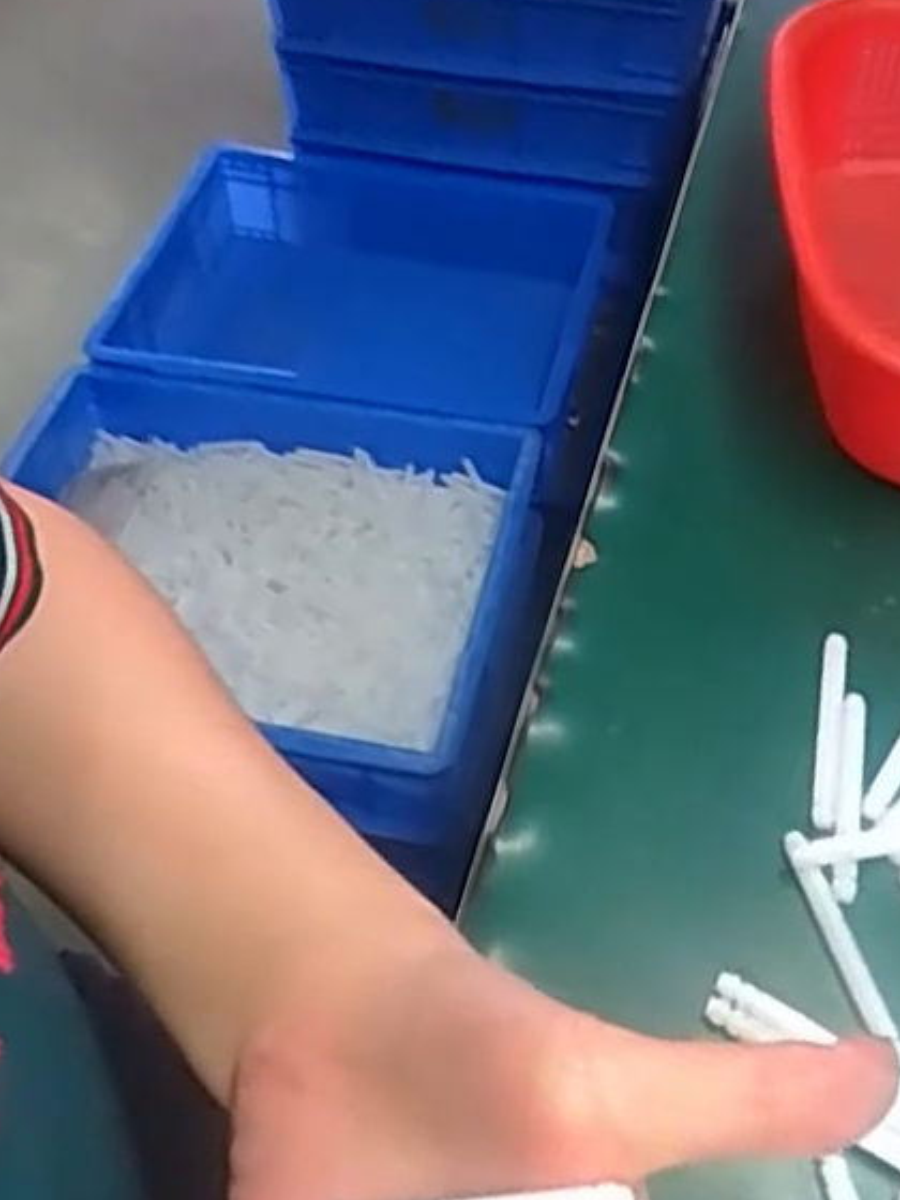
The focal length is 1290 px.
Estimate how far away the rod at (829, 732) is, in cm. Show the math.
Edge pixels: (835, 633), (821, 832)
True size ≈ 5.6 cm
Size in the image = √((835 - 821)² + (832 - 633)²) = 199 px
Distance from the camera = focal length × true size / size in the image = 1290 × 5.6 / 199 = 36.3 cm
